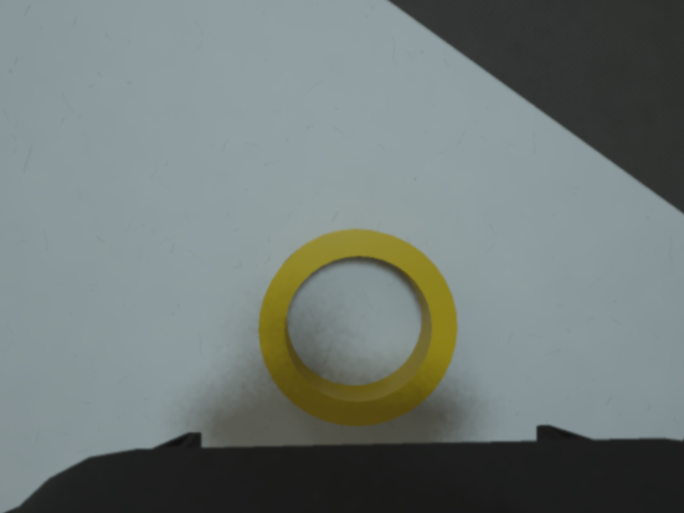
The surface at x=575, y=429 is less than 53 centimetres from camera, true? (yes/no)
yes
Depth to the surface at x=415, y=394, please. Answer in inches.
9.6 inches
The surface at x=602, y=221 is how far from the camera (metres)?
0.268 metres
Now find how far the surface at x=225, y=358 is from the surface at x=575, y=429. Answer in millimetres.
208 millimetres
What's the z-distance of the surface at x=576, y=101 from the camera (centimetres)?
99.2 centimetres
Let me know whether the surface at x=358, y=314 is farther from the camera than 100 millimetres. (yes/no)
yes
